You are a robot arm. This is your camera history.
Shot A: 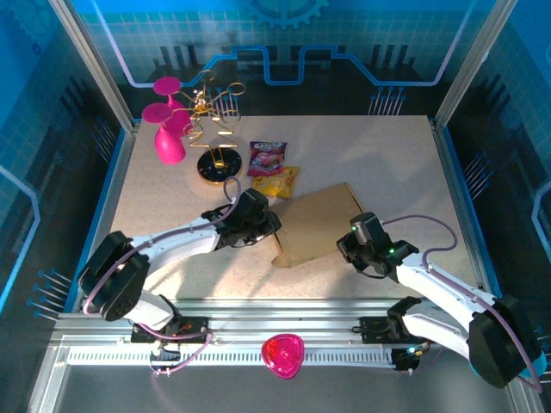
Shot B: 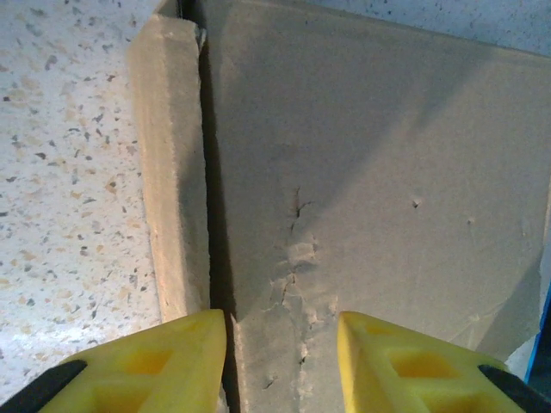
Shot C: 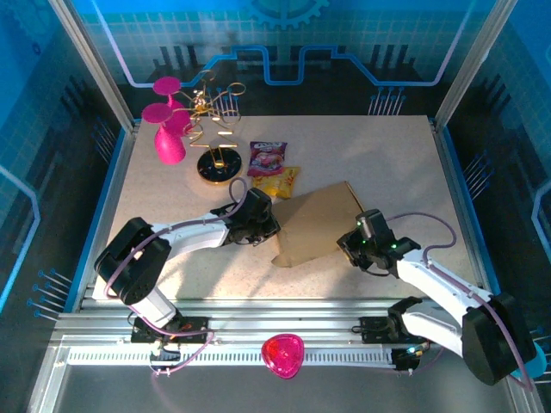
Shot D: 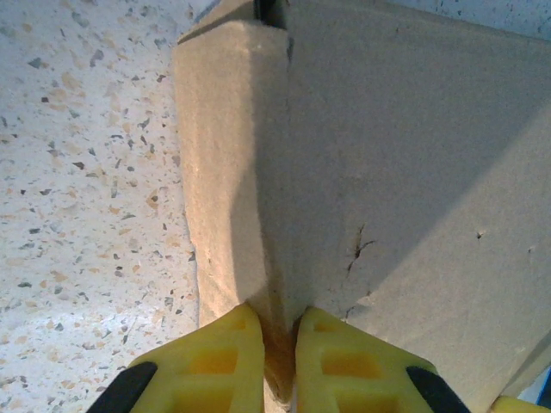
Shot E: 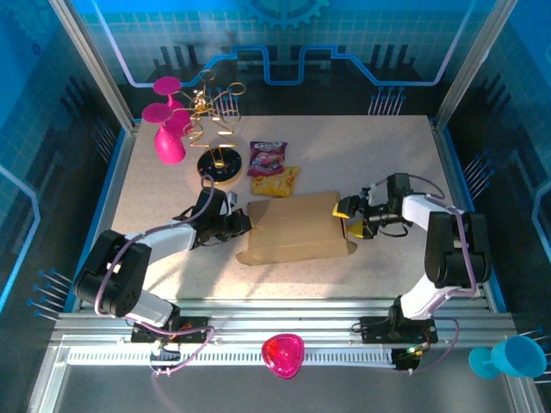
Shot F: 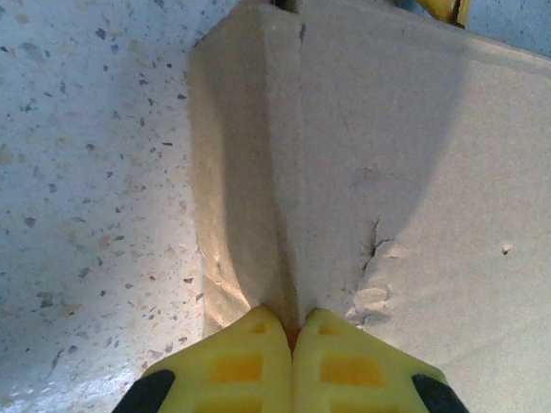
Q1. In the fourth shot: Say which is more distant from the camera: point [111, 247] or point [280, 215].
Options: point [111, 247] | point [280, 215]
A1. point [111, 247]

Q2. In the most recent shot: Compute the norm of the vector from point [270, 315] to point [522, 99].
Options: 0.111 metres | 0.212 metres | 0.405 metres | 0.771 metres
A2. 0.111 metres

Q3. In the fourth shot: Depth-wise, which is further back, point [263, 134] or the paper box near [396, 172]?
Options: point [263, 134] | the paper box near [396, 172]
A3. the paper box near [396, 172]

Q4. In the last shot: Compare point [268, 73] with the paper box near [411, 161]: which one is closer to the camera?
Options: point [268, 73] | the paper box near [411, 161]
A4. point [268, 73]

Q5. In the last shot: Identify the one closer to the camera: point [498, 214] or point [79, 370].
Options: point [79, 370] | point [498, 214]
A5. point [79, 370]

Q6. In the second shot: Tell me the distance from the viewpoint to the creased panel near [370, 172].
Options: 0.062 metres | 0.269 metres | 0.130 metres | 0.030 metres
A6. 0.130 metres

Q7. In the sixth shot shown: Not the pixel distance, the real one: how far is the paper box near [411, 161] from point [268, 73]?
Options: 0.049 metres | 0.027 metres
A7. 0.049 metres

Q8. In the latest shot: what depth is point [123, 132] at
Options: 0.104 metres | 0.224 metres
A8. 0.104 metres

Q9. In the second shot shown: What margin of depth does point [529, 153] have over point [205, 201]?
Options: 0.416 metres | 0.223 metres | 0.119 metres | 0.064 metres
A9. 0.119 metres

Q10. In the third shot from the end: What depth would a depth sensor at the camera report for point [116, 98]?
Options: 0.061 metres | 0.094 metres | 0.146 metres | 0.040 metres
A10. 0.094 metres

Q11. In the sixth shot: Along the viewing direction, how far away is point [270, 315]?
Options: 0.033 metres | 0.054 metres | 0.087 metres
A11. 0.087 metres

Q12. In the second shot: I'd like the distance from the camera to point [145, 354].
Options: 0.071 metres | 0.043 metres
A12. 0.071 metres

